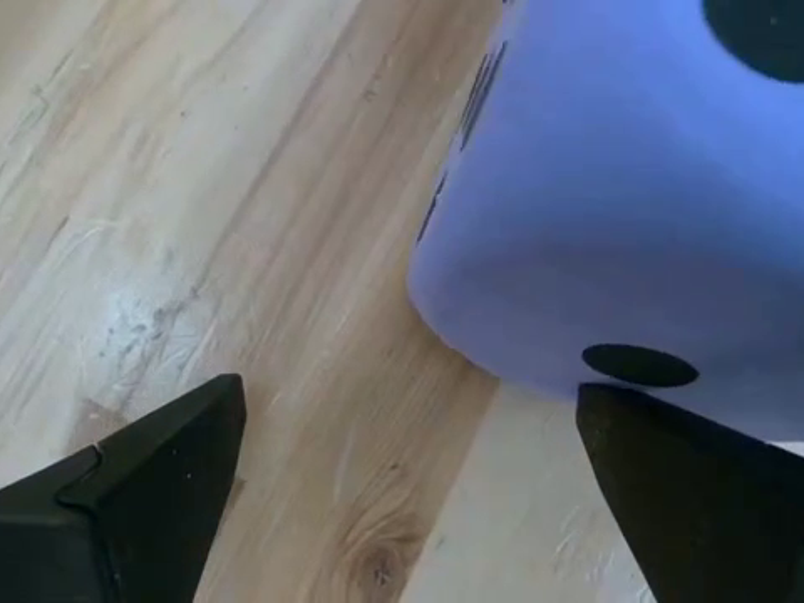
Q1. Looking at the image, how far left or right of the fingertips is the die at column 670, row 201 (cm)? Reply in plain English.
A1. The arm's lateral step to align the jaws with the die at column 670, row 201 is 2.1 cm to the right.

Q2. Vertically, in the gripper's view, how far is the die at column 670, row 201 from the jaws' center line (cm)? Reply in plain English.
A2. The TCP, moving up or down in the tool frame to center on the die at column 670, row 201, needs to go 4.6 cm up.

